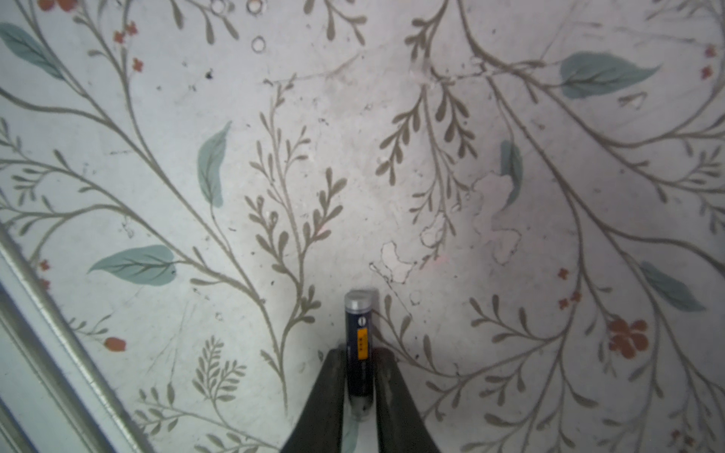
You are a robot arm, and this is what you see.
Measure point (170, 146) to the floral table located at (157, 164), straight line. Report lengths in mm.

8mm

distance from camera to the floral table located at (157, 164) (mm)?

92mm

What's the distance from my viewpoint to point (150, 352) (mm)?

99mm

